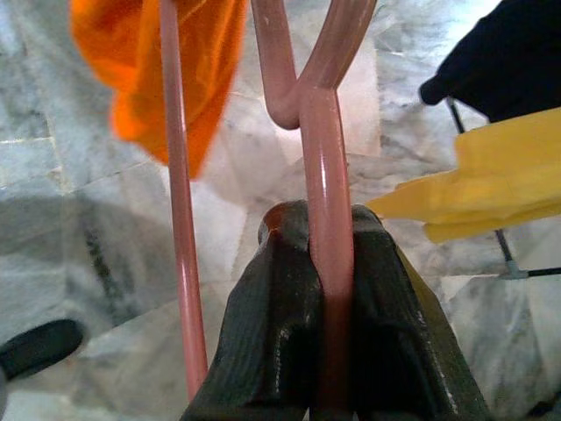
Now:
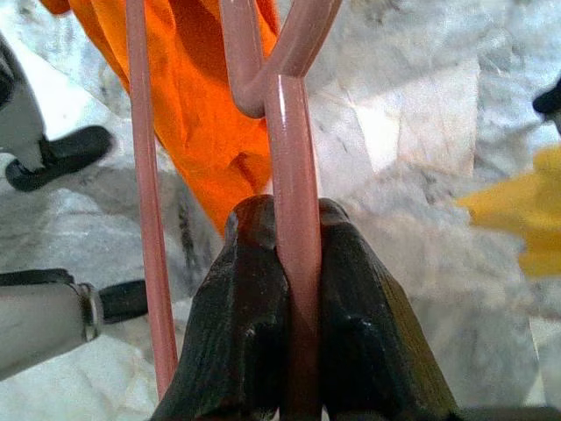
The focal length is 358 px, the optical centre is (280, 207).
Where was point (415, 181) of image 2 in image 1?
hidden
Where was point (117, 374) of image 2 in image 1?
out of view
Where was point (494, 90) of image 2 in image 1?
[390, 70]
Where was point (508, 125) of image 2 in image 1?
[406, 103]
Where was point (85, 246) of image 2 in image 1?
out of view
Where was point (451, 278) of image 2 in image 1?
hidden
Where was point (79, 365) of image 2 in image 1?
out of view
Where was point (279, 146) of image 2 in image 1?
moved
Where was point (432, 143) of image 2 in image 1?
hidden
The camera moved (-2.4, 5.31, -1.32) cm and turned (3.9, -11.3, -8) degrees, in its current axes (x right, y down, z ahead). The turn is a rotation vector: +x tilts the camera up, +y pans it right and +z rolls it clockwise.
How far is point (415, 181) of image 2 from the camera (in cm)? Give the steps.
In image 1: hidden, so can't triangulate
Estimated depth ≈ 84.1 cm
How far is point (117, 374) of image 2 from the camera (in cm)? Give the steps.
In image 1: out of view, so can't triangulate
Estimated depth ≈ 65.7 cm
